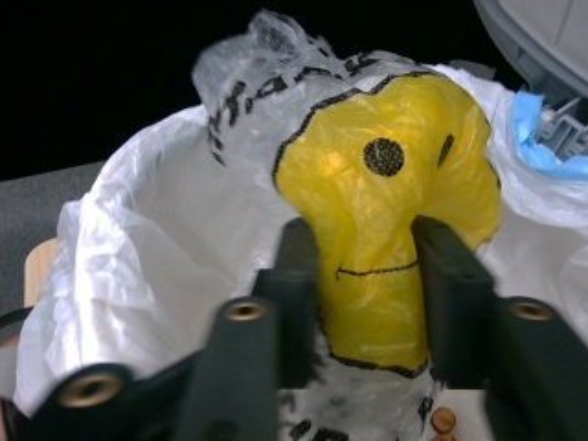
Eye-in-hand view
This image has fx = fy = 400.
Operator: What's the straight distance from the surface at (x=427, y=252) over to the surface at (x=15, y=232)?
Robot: A string stretched from the surface at (x=427, y=252) to the surface at (x=15, y=232) would measure 147 cm.
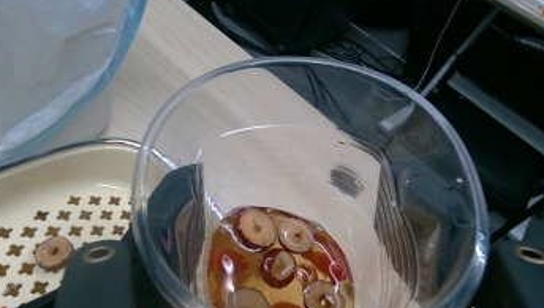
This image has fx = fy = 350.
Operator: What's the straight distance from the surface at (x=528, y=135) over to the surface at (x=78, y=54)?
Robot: A string stretched from the surface at (x=528, y=135) to the surface at (x=78, y=54) would measure 150 cm.
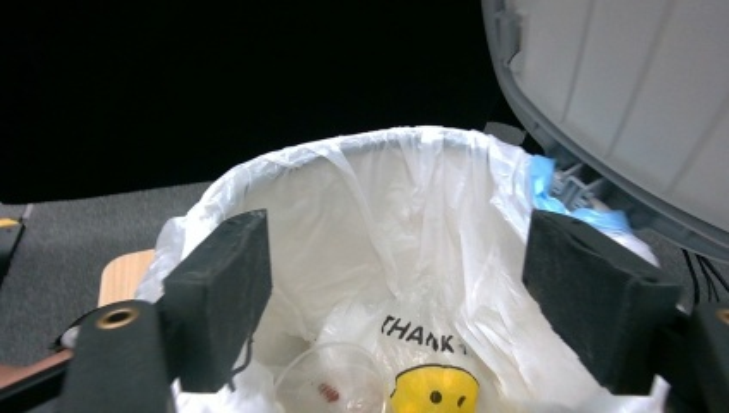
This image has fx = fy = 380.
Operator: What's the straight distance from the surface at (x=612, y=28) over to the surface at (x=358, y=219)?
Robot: A string stretched from the surface at (x=612, y=28) to the surface at (x=358, y=219) would measure 18 cm.
